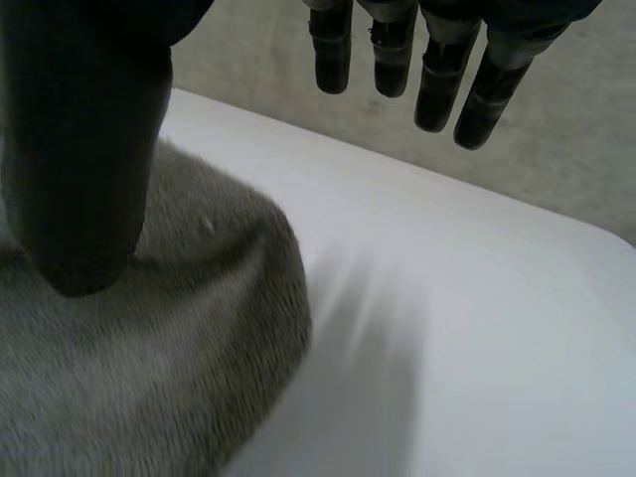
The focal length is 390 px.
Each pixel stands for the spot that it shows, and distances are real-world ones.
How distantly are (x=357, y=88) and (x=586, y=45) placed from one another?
12.95 inches

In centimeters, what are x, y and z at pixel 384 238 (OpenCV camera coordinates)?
(7.6, 0.3, 43.2)

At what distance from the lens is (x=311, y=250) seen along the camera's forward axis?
0.376m

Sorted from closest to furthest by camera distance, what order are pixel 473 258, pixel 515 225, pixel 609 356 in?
1. pixel 609 356
2. pixel 473 258
3. pixel 515 225

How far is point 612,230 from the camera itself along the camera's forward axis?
62.3 centimetres

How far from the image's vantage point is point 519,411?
27.8 cm

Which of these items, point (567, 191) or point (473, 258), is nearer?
point (473, 258)

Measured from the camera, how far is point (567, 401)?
29.7 cm

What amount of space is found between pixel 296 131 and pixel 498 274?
0.411m

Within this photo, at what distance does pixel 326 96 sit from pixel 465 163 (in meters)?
0.261

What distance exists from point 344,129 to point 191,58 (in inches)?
12.39

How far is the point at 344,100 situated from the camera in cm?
66.9

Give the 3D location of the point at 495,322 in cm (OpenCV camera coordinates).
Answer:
(16.5, 8.0, 35.6)

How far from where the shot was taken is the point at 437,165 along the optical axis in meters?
0.666

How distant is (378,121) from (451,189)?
170 mm

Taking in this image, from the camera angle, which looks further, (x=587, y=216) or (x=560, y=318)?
(x=587, y=216)

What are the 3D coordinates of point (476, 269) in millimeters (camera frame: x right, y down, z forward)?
(176, 38, 424)

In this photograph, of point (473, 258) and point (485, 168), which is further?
point (485, 168)

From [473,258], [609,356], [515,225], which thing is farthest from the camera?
[515,225]

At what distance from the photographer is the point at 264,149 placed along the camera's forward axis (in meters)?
0.567

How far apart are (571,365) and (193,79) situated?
725 millimetres

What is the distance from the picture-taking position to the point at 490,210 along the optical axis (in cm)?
57.7

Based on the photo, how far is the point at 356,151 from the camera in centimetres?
66.6
